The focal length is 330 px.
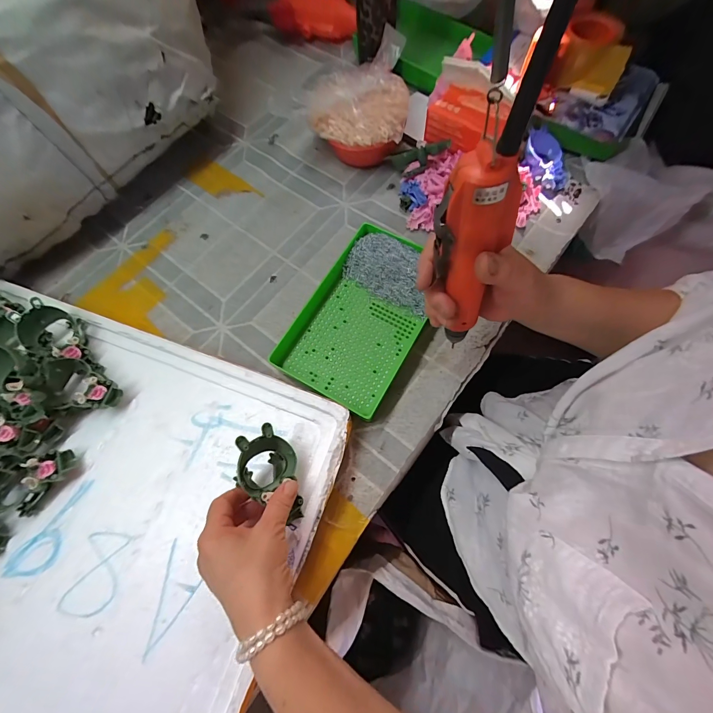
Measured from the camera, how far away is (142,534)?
0.359 m

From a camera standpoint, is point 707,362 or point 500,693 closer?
point 707,362

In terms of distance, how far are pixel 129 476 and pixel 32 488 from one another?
9.3cm

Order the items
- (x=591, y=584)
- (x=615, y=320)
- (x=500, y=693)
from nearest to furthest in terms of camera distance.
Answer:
(x=591, y=584), (x=615, y=320), (x=500, y=693)

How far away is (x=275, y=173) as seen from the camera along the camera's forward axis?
1.830 feet

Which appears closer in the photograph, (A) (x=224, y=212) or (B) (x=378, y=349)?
(B) (x=378, y=349)

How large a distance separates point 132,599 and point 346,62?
87.7cm

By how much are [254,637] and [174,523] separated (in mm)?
183

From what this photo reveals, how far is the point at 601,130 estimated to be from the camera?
1.586 feet

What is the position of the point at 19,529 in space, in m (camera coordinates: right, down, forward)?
(-0.370, 0.190, 0.364)

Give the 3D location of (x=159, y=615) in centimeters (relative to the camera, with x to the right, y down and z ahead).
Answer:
(-19.8, 26.1, 33.3)

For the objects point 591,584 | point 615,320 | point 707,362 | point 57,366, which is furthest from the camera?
point 57,366

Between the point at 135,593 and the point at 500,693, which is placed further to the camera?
the point at 500,693

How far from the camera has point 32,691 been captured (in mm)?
319

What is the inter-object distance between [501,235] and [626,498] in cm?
19.4

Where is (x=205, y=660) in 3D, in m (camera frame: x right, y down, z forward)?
(-0.144, 0.291, 0.317)

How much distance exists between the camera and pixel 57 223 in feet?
1.570

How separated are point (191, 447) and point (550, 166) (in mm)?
624

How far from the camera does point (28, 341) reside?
16.11 inches

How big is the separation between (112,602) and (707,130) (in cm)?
103.2

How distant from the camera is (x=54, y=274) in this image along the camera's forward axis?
507 millimetres

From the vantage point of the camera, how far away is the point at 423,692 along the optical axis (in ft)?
1.822

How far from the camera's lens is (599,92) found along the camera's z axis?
1.569 feet
